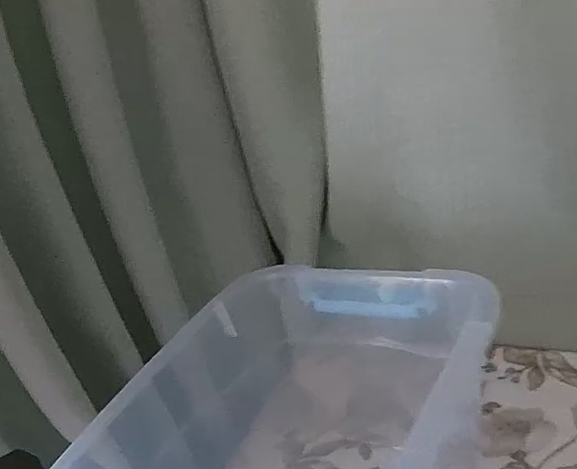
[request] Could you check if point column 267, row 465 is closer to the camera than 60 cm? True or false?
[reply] true
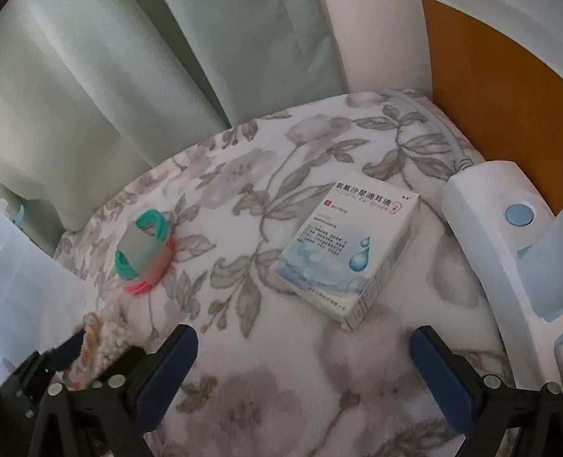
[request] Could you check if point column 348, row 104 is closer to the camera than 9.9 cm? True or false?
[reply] false
